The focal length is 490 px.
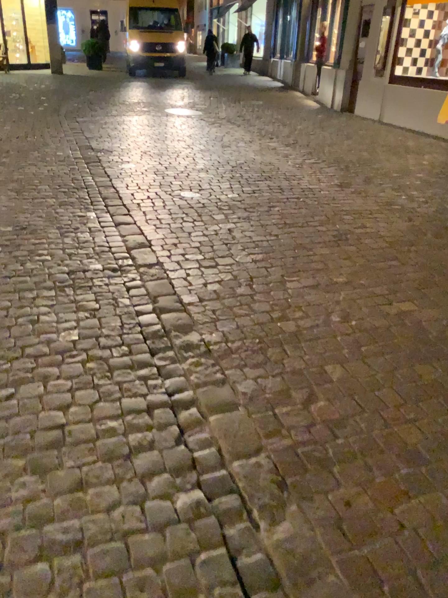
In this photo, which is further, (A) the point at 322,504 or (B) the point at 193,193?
(B) the point at 193,193

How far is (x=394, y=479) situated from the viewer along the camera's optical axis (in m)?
1.66

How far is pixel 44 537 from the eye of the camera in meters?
1.38

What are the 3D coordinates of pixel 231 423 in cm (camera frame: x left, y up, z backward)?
(-3, -49, -187)

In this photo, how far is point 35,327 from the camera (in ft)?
7.81

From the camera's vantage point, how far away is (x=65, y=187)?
4566mm

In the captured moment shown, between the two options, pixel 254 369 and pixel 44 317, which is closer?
pixel 254 369

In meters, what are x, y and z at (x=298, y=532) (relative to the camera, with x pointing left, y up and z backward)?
(-0.22, -0.71, -1.46)

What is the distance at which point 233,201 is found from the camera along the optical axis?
4.45 m

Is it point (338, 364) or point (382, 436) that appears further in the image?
point (338, 364)

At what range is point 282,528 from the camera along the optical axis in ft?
4.84

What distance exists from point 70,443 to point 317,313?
1453 mm

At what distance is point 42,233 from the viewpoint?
11.5 ft

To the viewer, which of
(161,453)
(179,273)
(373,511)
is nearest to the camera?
(373,511)

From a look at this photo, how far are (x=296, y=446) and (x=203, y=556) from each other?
54 cm

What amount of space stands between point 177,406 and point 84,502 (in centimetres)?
54

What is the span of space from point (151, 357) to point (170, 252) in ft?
4.01

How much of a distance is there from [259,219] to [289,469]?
2.63m

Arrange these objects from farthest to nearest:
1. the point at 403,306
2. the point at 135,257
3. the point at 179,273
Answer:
the point at 135,257
the point at 179,273
the point at 403,306

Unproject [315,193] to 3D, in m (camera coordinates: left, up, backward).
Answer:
(-0.89, 0.95, -4.78)

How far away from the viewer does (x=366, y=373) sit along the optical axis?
7.15 ft

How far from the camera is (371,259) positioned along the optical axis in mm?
3361

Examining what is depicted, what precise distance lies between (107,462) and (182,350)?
0.74 metres
